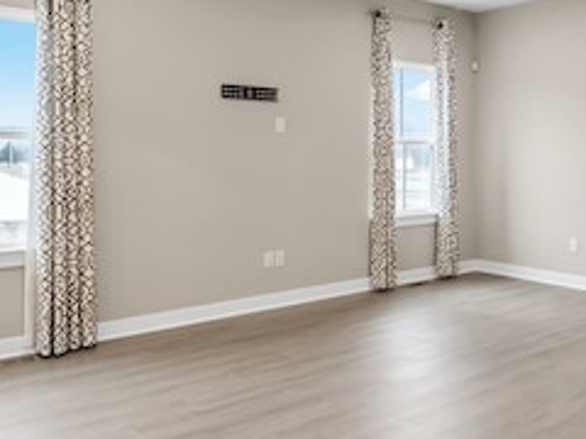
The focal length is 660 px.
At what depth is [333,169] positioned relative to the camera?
6.01 m

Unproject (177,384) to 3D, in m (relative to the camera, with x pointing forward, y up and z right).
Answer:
(4.08, -0.91, -0.58)

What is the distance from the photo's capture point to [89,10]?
15.9 feet

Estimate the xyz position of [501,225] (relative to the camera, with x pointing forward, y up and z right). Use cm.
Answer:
(671, -7, 224)

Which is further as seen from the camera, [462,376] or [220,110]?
[220,110]

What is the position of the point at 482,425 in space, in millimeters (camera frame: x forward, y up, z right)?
(3092, -982, 918)

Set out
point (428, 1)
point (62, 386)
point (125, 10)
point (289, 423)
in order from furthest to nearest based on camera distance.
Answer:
point (428, 1) → point (125, 10) → point (62, 386) → point (289, 423)

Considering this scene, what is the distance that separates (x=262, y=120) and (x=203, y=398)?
2.54 metres

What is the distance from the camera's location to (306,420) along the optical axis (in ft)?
11.0

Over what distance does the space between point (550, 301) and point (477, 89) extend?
2.58m

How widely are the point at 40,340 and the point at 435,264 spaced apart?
3.58 m

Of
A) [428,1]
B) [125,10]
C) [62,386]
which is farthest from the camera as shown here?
[428,1]

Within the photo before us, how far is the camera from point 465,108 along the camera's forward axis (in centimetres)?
680

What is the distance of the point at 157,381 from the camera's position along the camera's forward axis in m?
4.16

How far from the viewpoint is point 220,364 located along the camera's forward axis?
4377 mm

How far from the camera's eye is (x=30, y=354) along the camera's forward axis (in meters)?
4.91

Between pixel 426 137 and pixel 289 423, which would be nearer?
pixel 289 423

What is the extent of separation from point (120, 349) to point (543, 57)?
4.46 m

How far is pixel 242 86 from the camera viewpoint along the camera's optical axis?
5496mm

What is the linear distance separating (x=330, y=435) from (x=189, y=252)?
255cm

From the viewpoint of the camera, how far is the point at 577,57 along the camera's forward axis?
18.7 ft

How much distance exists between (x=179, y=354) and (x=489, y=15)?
459 cm
